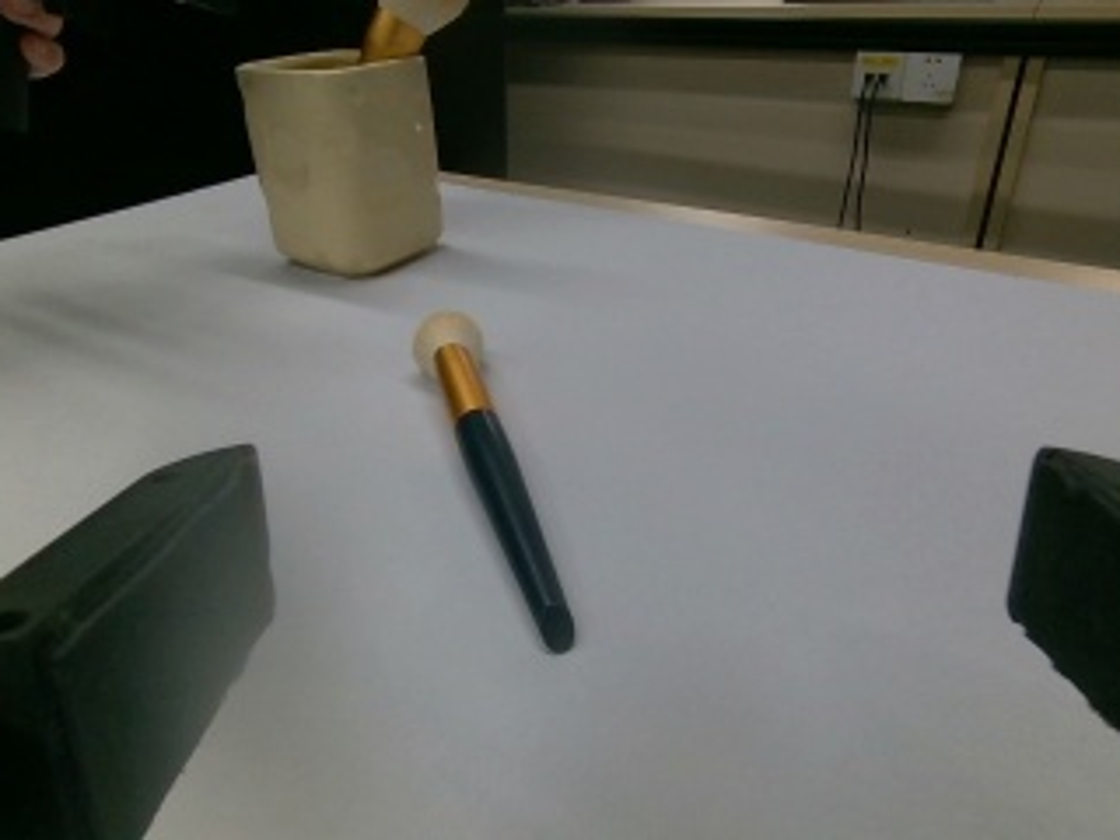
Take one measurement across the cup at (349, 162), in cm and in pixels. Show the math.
True size ~ 9.7 cm
Edges: (260, 176), (436, 149)
Size in pixels = sqrt((436 - 260)**2 + (176 - 149)**2) = 178 px
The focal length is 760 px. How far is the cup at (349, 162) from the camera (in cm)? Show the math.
Distance = focal length * true size / size in pixels = 760 * 9.7 / 178 = 41.4 cm
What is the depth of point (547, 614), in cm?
19.3
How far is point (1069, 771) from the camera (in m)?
0.157
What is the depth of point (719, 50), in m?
1.464
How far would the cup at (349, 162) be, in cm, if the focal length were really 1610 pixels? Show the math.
Distance = focal length * true size / size in pixels = 1610 * 9.7 / 178 = 87.7 cm
